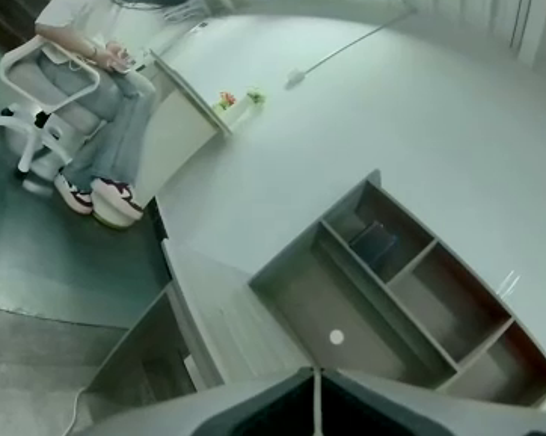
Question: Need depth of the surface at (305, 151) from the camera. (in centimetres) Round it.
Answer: 109 centimetres

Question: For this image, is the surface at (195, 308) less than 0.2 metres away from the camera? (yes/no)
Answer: No

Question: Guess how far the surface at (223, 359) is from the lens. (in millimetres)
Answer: 363 millimetres

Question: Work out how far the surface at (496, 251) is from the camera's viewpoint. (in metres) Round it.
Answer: 0.52 metres

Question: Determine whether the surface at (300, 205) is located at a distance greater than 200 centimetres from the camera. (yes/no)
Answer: No

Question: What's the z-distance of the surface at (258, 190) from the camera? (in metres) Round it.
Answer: 1.12 metres

